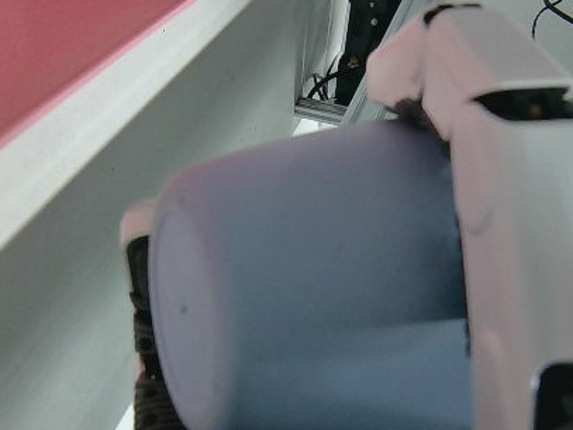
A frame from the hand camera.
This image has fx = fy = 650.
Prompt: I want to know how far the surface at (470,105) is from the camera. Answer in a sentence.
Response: The camera is separated from the surface at (470,105) by 3.4 in.

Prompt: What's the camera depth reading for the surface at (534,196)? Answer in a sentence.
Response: The camera is separated from the surface at (534,196) by 3.1 in.

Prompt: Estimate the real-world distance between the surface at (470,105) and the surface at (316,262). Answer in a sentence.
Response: The surface at (316,262) lies at a distance from the surface at (470,105) of about 1.3 in.

